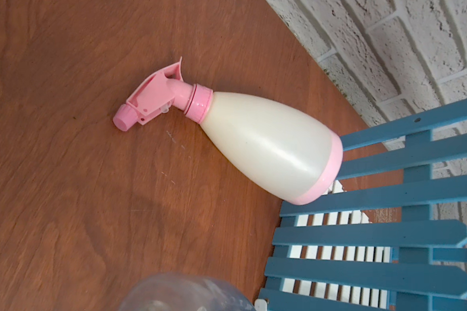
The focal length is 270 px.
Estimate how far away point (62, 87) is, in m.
0.199
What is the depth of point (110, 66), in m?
0.225
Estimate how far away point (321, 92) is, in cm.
44.2
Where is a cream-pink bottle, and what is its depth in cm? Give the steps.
Pixel: (273, 141)
Edges: (137, 89), (336, 174)
Span in pixels = √((336 − 137)² + (174 − 89)²) = 216 px
Real span ≈ 19.5 cm
Distance = focal length × real span / span in pixels = 270 × 19.5 / 216 = 24.4 cm
